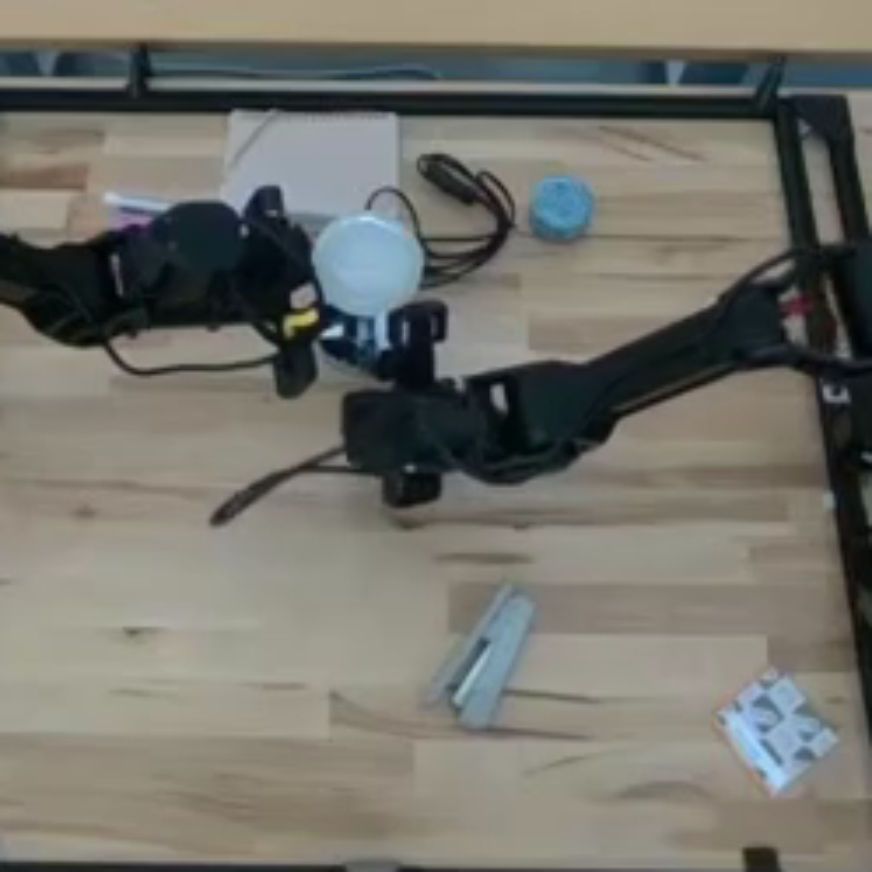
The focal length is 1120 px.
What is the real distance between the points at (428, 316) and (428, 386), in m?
0.059
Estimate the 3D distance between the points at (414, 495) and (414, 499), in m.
0.003
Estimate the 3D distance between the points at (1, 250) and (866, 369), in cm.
59.2
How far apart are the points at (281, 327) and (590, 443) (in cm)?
27.9
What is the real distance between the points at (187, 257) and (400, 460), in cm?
21.8
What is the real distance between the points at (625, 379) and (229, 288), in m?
0.330
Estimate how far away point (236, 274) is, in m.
0.924
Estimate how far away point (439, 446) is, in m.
0.836
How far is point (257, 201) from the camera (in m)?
0.972
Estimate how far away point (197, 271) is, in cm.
83.8
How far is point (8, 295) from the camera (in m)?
0.823
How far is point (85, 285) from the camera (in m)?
0.861
